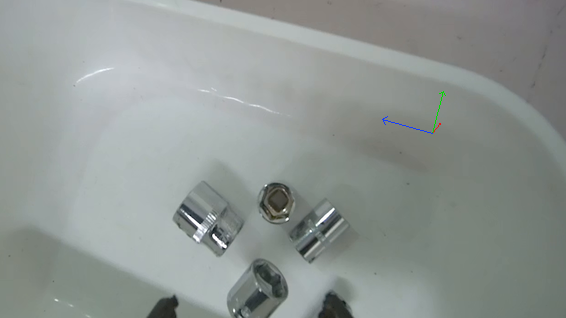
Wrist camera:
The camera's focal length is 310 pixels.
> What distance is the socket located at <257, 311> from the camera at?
15.0 centimeters
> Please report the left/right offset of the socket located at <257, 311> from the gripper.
0.6 centimeters to the right
